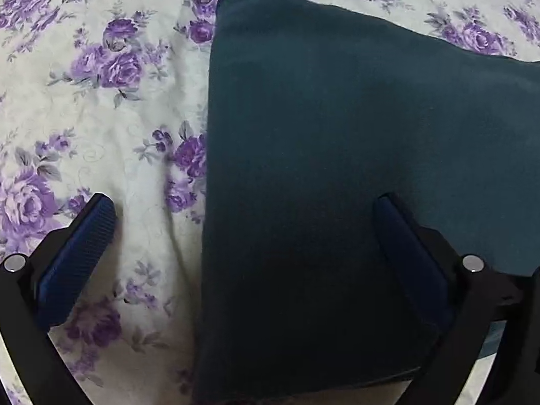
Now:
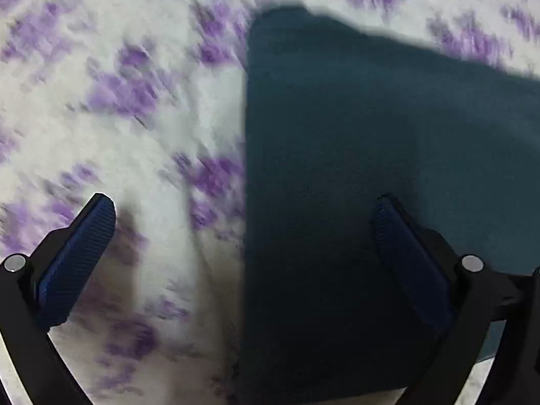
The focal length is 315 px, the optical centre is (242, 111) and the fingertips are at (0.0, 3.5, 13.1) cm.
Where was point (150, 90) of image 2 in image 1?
[136, 63]
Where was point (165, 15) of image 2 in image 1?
out of view
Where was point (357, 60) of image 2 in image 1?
[339, 43]
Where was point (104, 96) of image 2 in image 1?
[89, 68]
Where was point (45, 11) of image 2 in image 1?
out of view
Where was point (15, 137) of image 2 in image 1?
out of view
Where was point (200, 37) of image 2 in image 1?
[192, 13]
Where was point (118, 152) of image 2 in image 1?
[97, 124]
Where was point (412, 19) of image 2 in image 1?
[413, 11]
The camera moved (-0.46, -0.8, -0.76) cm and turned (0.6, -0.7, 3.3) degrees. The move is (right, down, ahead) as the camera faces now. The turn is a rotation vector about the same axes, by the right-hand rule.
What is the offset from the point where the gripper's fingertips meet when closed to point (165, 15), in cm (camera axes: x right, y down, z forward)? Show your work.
In image 1: out of view, so can't triangulate
Depth by eye ≈ 18.3 cm
Right of the camera ≈ -4.8 cm
Down from the camera ≈ -5.9 cm
From the fingertips = (right, down, depth) - fingertips = (-4.8, -5.9, 18.3) - (0.0, 3.5, 13.1) = (-4.8, -9.4, 5.2) cm
Between the fingers? no
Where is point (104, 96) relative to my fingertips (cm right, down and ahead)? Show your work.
In image 1: (89, 68)
Lens distortion: too large to triangulate
Depth by eye ≈ 15.1 cm
Right of the camera ≈ -7.1 cm
Down from the camera ≈ -0.7 cm
From the fingertips = (right, down, depth) - fingertips = (-7.1, -0.7, 15.1) - (0.0, 3.5, 13.1) = (-7.1, -4.2, 2.0) cm
Between the fingers? no
